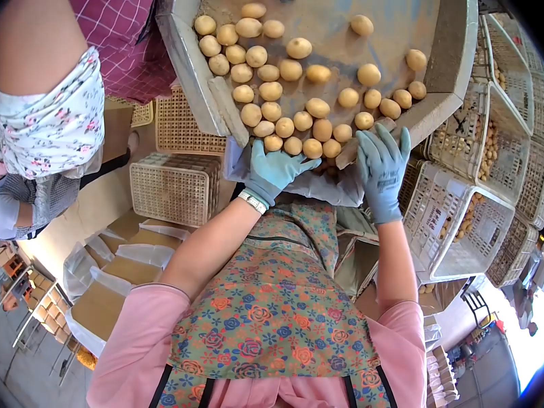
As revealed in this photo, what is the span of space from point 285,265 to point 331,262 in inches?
9.73

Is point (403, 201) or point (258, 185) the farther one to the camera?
point (403, 201)

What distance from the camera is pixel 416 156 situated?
722 millimetres

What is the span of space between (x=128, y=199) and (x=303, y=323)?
65.49 inches

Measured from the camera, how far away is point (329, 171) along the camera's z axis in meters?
0.89

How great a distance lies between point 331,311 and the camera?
0.882 ft

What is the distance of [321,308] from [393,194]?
246 mm

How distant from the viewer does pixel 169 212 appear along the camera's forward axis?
3.749 feet

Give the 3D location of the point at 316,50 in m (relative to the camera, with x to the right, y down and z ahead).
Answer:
(0.098, -0.316, 0.344)

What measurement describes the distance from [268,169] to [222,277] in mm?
244

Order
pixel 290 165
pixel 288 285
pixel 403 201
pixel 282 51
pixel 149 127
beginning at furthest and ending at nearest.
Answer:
pixel 149 127, pixel 403 201, pixel 290 165, pixel 282 51, pixel 288 285

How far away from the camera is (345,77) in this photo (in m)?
0.37

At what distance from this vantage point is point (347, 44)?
0.32 metres

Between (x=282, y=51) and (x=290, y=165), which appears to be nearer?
(x=282, y=51)

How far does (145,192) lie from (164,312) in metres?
1.06

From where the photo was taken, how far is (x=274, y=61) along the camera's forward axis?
1.224 ft

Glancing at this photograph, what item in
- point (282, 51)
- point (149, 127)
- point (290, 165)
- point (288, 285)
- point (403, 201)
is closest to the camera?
point (288, 285)

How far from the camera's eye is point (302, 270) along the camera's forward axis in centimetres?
37.1

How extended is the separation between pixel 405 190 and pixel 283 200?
56.3 cm

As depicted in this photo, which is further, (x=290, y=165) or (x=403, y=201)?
(x=403, y=201)

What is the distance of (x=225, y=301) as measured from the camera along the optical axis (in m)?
0.25

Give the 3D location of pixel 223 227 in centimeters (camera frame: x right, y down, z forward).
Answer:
(-9.1, 4.5, 39.0)

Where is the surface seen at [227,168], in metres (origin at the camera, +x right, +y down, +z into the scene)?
(-0.130, -0.104, 0.609)
